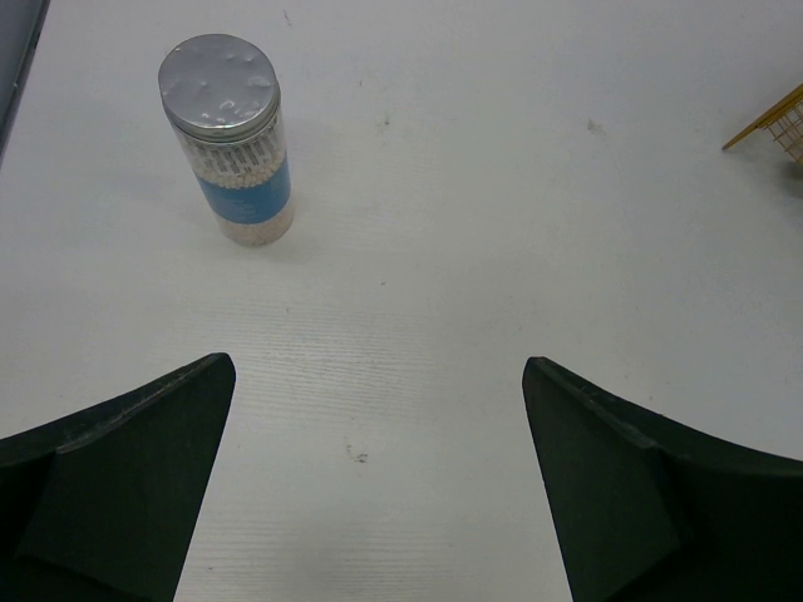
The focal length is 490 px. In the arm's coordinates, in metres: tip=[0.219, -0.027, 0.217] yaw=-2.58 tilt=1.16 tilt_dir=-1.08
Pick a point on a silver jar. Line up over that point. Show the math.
Silver jar: pixel (218, 84)
Going straight down, the gripper lands at: (346, 412)
Error right in the image ≈ -0.073 m
Error up in the image ≈ 0.146 m
Image right, in the arm's axes = (cos(yaw), sin(yaw)) = (cos(-2.58), sin(-2.58)) = (-0.846, -0.533)
Image up, in the arm's axes = (-sin(yaw), cos(yaw)) = (0.533, -0.846)
Move = error right · image right + error up · image up = -0.073 · (-0.846, -0.533) + 0.146 · (0.533, -0.846) = (0.140, -0.085) m
Goal = tip + move = (0.219, -0.027) + (0.140, -0.085) = (0.359, -0.112) m
Length of the move = √(0.140² + (-0.085)²) = 0.164 m
Lined up before moving (within 0.02 m)? 0.164 ≥ 0.02, so no
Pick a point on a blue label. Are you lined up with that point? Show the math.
Blue label: pixel (241, 206)
Going straight down, the gripper lands at: (346, 412)
Error right in the image ≈ -0.072 m
Error up in the image ≈ 0.122 m
Image right, in the arm's axes = (cos(yaw), sin(yaw)) = (cos(-2.58), sin(-2.58)) = (-0.846, -0.533)
Image up, in the arm's axes = (-sin(yaw), cos(yaw)) = (0.533, -0.846)
Move = error right · image right + error up · image up = -0.072 · (-0.846, -0.533) + 0.122 · (0.533, -0.846) = (0.126, -0.065) m
Goal = tip + move = (0.219, -0.027) + (0.126, -0.065) = (0.345, -0.092) m
Length of the move = √(0.126² + (-0.065)²) = 0.142 m
Lined up (within 0.02 m)? 0.142 ≥ 0.02, so no
